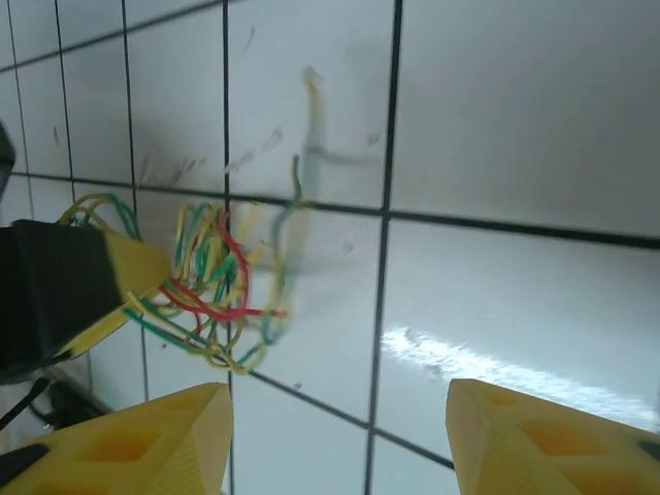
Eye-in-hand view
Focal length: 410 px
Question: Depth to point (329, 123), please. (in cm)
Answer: 17.9 centimetres

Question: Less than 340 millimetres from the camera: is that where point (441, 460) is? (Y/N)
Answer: Y

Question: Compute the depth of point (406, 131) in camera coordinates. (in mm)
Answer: 158 millimetres

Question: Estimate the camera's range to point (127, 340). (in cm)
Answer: 32.4 centimetres

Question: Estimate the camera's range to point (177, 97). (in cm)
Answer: 24.0 centimetres

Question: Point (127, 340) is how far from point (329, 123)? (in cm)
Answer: 25.2 centimetres

